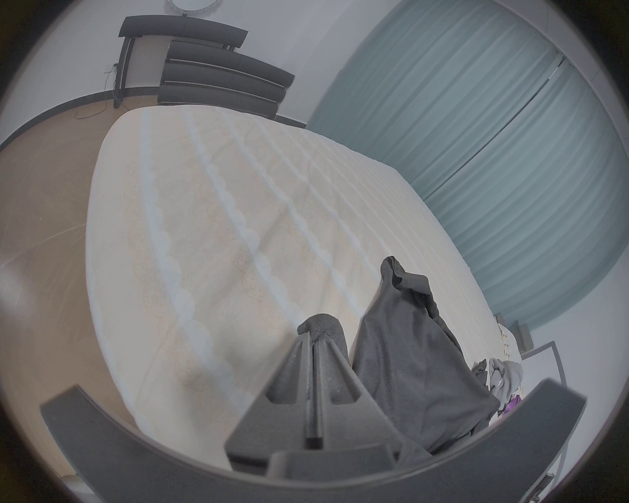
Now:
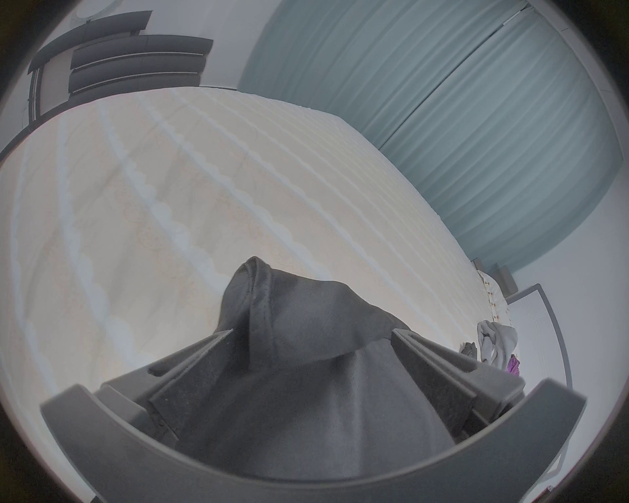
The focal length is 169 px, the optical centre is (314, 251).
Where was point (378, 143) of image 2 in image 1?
[423, 195]
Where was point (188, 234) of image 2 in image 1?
[357, 240]
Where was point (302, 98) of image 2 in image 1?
[364, 144]
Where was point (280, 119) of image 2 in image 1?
[368, 173]
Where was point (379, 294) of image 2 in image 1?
hidden
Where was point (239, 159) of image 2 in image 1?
[362, 204]
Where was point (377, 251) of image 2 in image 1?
[428, 276]
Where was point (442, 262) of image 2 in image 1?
[466, 301]
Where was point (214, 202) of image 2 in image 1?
[362, 227]
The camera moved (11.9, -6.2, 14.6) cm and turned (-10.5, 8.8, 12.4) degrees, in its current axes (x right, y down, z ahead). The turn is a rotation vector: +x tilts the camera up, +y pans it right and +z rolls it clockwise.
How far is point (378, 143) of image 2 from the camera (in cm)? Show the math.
Match in image 1: (423, 195)
Lens distortion: too large to triangulate
Depth by eye ≈ 111.6 cm
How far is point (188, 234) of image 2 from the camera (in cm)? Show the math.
Match in image 1: (357, 240)
Lens distortion: too large to triangulate
Depth by eye ≈ 11.6 cm
